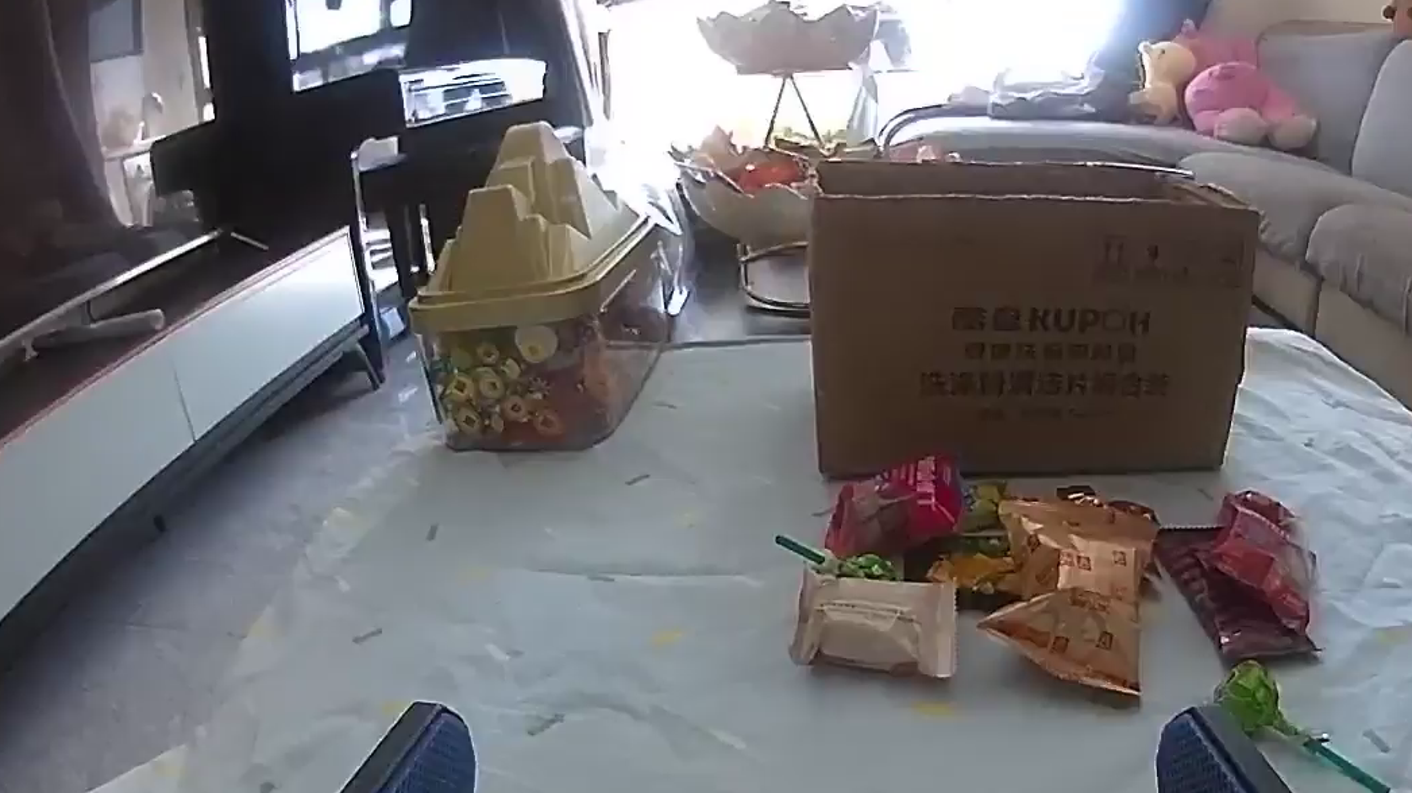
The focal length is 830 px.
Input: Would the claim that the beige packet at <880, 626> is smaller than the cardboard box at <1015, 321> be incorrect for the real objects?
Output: No
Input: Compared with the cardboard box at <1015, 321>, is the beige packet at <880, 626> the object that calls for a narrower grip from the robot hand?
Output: Yes
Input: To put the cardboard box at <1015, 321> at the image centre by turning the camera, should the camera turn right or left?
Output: Right
